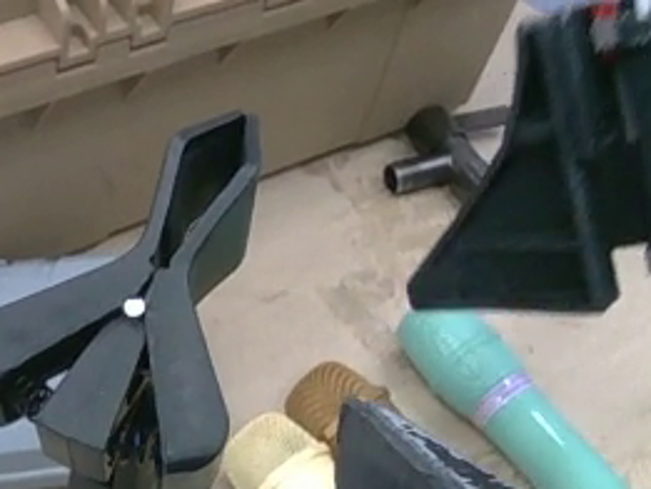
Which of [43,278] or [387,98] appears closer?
[43,278]

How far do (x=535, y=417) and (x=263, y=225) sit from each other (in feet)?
0.66

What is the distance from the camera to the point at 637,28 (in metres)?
0.38

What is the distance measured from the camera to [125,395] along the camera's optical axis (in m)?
0.19

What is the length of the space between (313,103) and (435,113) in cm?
12.0

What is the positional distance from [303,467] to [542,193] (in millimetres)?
184

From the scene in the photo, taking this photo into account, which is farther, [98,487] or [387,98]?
[387,98]

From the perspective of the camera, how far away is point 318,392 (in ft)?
1.78

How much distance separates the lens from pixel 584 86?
0.37 meters

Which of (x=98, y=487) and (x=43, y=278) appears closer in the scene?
(x=98, y=487)

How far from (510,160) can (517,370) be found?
0.734ft

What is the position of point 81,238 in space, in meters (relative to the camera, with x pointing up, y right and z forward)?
(0.004, -0.141, 0.606)

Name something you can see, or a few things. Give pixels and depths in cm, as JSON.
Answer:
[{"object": "clip stand", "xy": [120, 360], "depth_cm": 19.3}]

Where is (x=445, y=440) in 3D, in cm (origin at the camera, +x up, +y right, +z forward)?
(-10.3, 6.0, 59.3)

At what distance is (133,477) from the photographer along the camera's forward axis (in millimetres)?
208

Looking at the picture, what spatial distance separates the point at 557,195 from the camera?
0.39 meters

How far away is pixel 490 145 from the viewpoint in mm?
771

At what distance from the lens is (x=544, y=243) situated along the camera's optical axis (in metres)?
0.40
